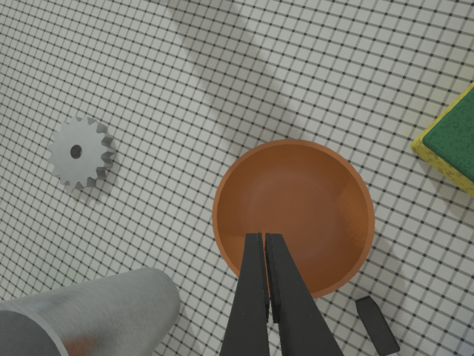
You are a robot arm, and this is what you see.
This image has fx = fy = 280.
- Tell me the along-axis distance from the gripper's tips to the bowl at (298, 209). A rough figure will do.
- 2 inches.
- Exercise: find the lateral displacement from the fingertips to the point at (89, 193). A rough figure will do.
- 5 inches left.
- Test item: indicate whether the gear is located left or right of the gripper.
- Left.
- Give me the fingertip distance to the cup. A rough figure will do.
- 3 inches.
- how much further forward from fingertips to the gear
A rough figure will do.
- 4 inches.
